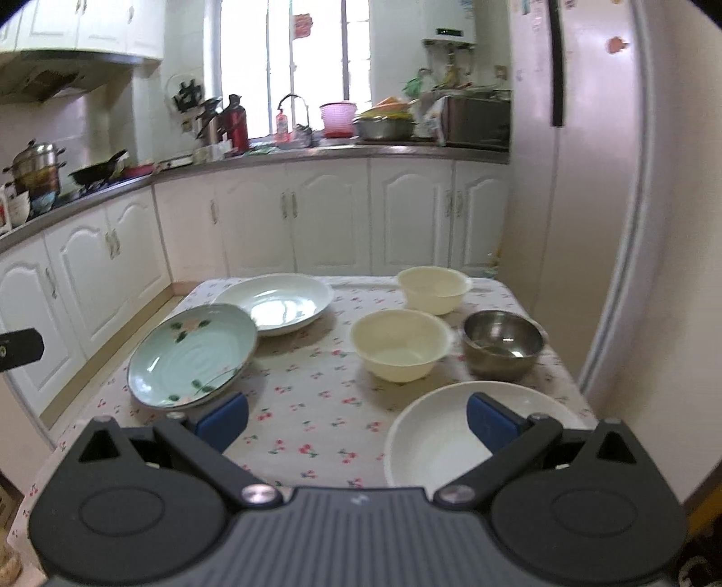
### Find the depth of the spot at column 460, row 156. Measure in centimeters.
It's 127.1 cm away.

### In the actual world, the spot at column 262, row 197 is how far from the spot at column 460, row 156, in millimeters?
~879 mm

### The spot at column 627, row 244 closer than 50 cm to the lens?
Yes.

